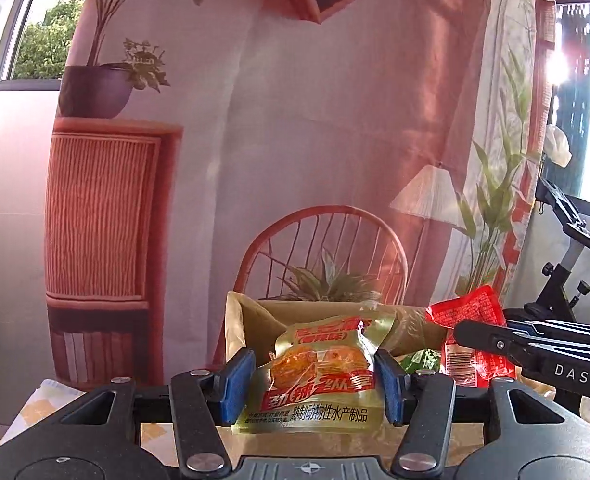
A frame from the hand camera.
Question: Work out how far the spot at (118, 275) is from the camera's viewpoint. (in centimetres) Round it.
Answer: 53

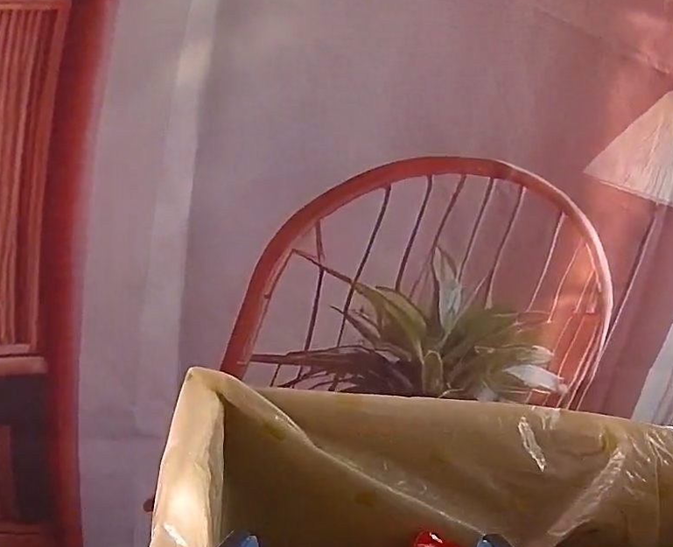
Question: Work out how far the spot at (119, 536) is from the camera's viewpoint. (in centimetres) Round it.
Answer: 54

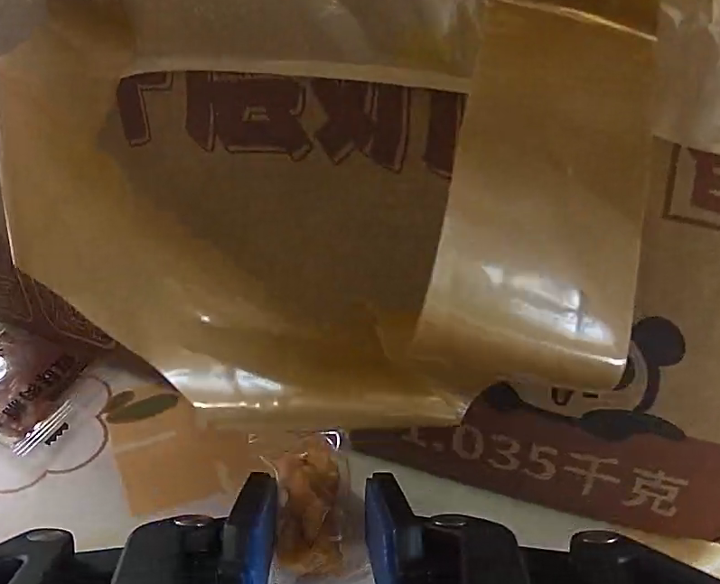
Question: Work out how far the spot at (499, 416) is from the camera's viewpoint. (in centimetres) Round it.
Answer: 15

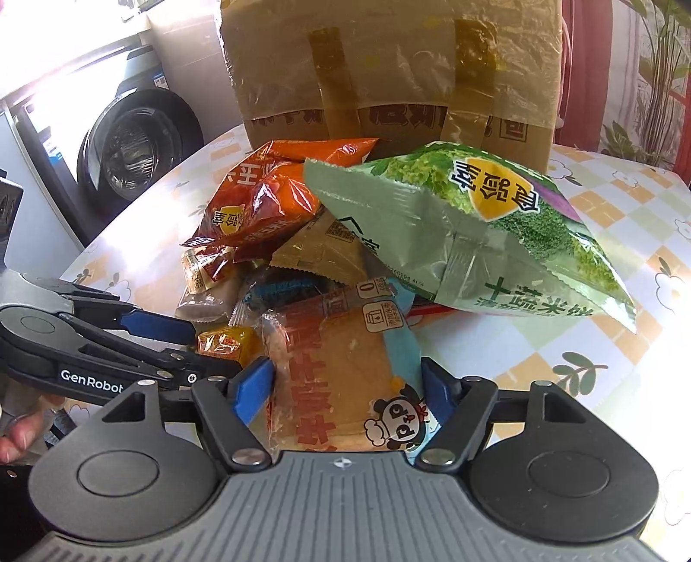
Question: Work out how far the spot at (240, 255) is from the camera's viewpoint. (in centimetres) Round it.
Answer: 22

